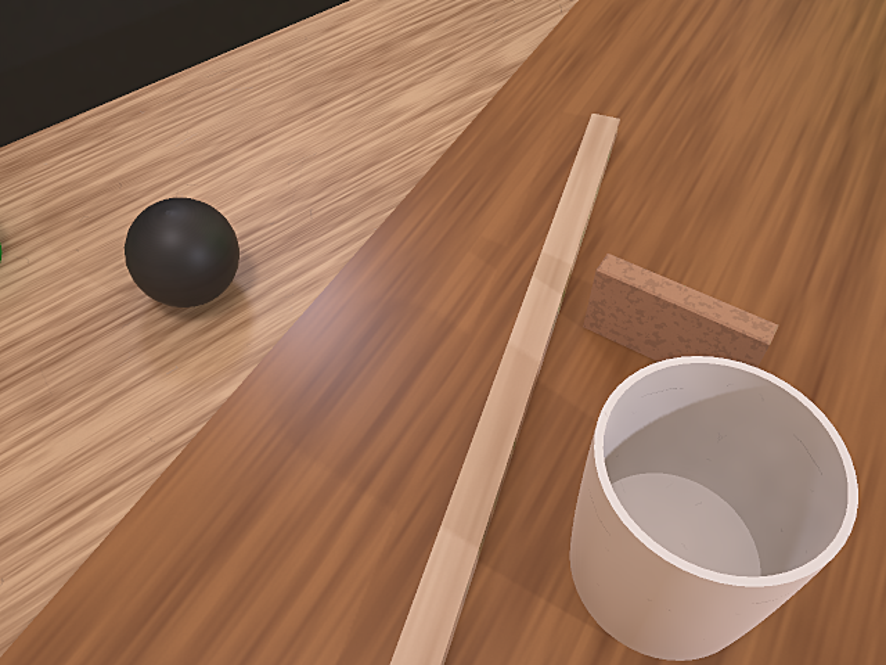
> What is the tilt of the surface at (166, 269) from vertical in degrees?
29
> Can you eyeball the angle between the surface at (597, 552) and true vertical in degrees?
2
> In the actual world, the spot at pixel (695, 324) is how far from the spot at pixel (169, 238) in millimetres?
191
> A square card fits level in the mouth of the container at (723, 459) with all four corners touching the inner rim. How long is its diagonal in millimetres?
60
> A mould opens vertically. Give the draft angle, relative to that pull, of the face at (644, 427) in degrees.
2
